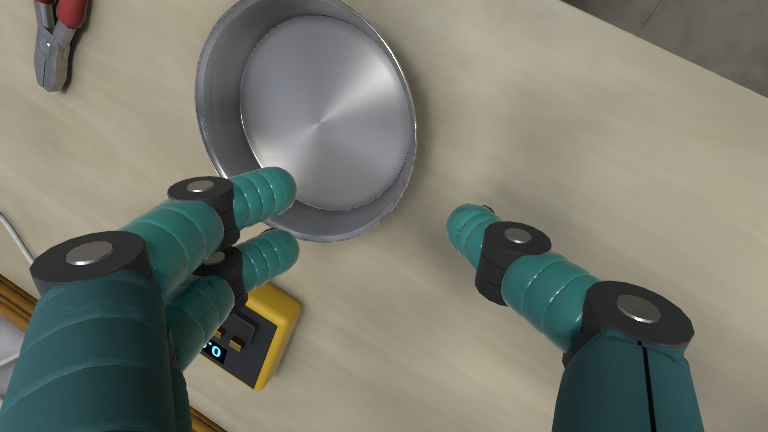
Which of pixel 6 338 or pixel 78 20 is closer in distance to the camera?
pixel 78 20

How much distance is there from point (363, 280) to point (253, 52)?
7.29 inches

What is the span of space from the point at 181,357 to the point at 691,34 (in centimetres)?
108.4

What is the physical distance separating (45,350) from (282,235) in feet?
0.254

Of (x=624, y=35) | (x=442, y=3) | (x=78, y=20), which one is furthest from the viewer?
(x=78, y=20)

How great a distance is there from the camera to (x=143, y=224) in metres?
0.079

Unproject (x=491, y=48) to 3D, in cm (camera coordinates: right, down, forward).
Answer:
(6.0, -9.4, 20.8)

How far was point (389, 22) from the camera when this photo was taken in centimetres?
22.1

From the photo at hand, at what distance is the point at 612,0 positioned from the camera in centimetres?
81.7

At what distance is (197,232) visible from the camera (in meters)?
0.087

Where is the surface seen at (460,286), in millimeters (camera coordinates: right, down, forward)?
(57, 52, 276)

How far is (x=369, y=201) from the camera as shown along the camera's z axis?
0.853 feet

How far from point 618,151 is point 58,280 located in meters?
0.239

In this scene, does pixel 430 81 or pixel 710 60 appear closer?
pixel 430 81

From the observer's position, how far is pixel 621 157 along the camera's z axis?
207 mm

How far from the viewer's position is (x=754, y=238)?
0.659 feet

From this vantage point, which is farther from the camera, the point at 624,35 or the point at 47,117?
the point at 47,117

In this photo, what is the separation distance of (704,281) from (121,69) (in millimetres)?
442

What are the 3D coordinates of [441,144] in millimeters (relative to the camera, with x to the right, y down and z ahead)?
(37, -46, 239)

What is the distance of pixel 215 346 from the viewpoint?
35.9cm

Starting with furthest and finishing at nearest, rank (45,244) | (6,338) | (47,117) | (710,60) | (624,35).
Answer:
(710,60) → (6,338) → (45,244) → (47,117) → (624,35)

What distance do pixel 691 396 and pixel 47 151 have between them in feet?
1.700

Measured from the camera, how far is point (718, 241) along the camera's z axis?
207mm
